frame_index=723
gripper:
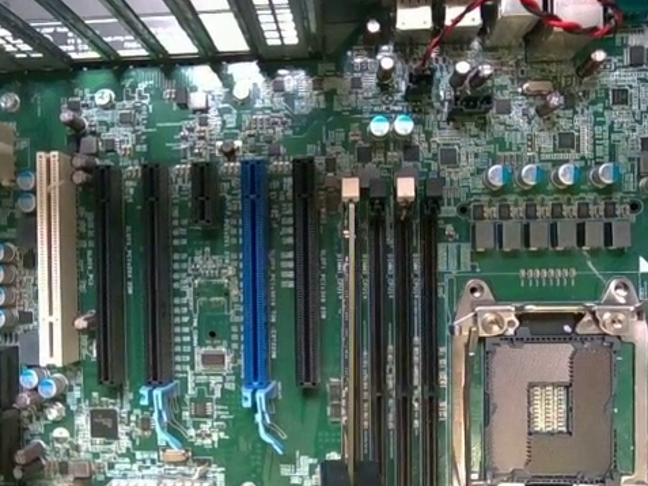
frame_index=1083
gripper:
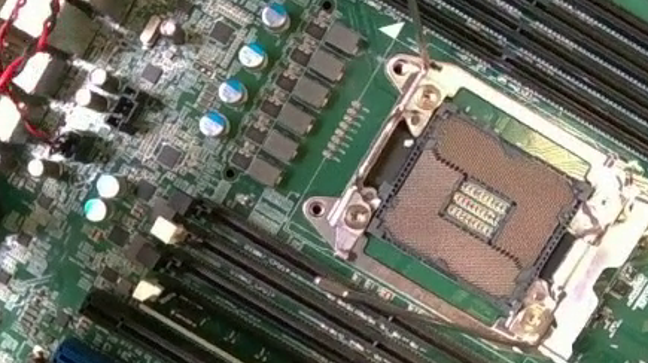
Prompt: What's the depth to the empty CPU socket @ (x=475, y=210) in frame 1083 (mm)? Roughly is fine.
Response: 202

